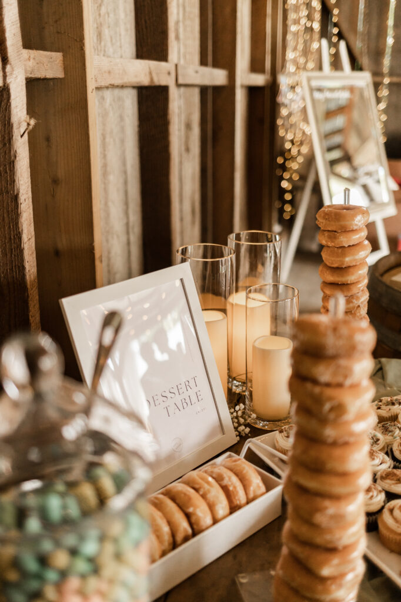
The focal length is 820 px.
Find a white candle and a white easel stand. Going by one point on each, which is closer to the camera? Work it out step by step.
White candle: at (241, 328), depth ≈ 134.5 cm
White easel stand: at (311, 180), depth ≈ 316.1 cm
Compare the depths: 134.5 < 316.1
Closer to the camera: white candle
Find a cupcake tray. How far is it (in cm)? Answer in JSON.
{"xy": [267, 452], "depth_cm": 116.0}
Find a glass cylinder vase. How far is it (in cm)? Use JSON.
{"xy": [247, 276], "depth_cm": 139.9}
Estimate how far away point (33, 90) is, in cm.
124.3
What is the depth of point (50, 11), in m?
1.218
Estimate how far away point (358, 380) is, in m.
0.853
